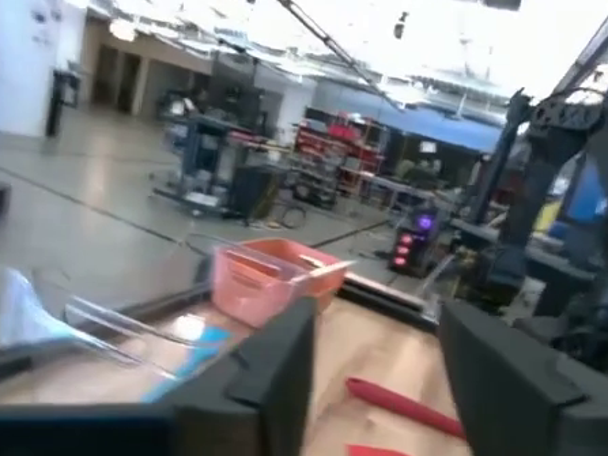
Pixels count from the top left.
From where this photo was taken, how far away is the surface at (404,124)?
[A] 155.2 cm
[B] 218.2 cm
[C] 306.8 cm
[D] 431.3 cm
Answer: D
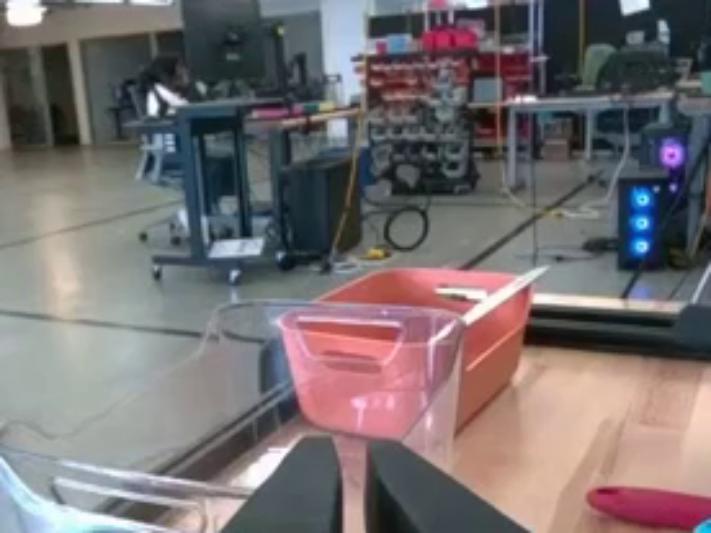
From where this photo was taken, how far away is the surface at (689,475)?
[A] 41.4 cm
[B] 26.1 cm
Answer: A
